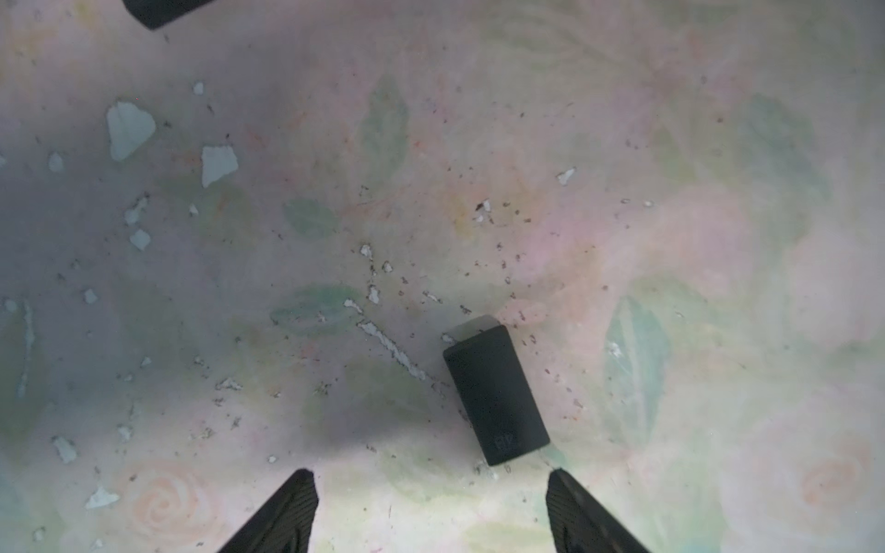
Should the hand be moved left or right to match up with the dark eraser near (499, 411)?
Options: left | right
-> right
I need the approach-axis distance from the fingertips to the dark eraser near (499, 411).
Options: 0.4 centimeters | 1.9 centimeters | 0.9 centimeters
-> 1.9 centimeters
